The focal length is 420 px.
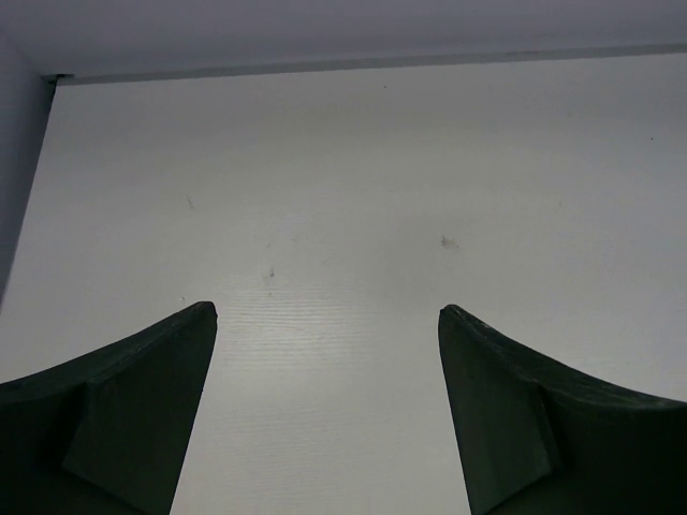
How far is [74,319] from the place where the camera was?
17.08 inches

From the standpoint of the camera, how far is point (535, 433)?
74 mm

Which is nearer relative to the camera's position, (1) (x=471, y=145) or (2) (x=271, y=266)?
(2) (x=271, y=266)

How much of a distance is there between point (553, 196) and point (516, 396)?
0.454 m

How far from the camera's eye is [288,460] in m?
0.379

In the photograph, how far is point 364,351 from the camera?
41.3cm

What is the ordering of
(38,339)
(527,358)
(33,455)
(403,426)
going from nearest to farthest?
(33,455) < (527,358) < (403,426) < (38,339)

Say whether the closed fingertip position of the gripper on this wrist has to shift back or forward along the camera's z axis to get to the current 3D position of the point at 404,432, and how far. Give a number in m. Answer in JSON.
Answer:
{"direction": "forward", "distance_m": 0.236}

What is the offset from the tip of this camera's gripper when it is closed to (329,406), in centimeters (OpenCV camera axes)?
(-0.4, 11.7, 24.6)

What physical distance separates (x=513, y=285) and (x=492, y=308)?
0.115 ft

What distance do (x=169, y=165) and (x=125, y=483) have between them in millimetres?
472

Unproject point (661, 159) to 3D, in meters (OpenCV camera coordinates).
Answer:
(0.380, -0.123, 0.488)

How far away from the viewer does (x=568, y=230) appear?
457 millimetres

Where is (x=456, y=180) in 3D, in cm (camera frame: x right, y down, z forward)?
(13.6, -9.6, 48.3)

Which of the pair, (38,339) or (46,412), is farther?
(38,339)

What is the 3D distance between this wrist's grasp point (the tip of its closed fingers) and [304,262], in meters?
0.303

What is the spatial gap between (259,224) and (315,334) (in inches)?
5.49

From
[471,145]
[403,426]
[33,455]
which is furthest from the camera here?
[471,145]

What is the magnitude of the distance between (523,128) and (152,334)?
0.518 meters

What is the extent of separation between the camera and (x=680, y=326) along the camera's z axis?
1.359 feet

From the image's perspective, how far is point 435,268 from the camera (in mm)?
444

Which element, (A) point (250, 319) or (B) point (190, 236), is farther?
(B) point (190, 236)

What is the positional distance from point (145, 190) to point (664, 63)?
2.226 ft

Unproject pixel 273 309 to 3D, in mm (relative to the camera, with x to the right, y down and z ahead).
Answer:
(-68, 47, 431)

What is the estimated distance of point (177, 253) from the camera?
0.458 m

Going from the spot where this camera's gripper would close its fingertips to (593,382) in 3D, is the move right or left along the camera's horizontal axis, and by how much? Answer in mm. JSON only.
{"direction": "right", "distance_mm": 55}

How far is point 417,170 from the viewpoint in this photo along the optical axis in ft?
1.606
